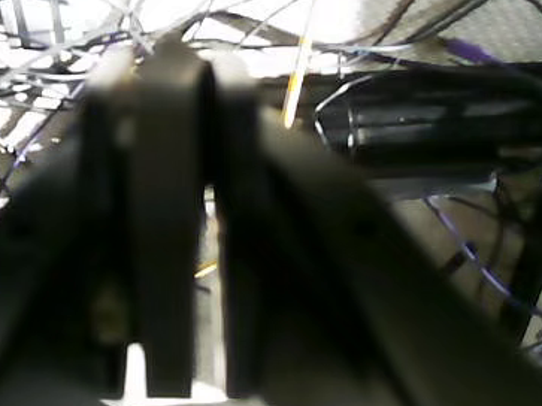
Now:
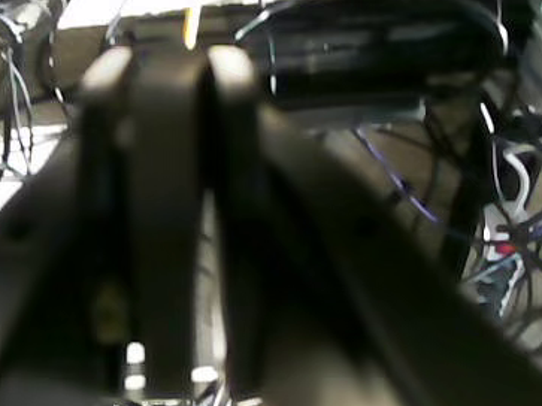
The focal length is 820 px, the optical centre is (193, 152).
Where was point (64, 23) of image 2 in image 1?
hidden
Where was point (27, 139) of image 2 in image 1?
hidden
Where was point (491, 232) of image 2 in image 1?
out of view
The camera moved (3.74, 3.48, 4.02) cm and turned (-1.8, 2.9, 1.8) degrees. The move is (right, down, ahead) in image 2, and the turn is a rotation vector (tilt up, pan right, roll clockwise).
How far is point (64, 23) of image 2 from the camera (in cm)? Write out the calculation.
Match in image 1: hidden, so can't triangulate
Estimated depth: about 79.6 cm
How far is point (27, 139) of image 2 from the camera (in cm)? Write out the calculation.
Match in image 1: hidden, so can't triangulate
Estimated depth: about 88.9 cm
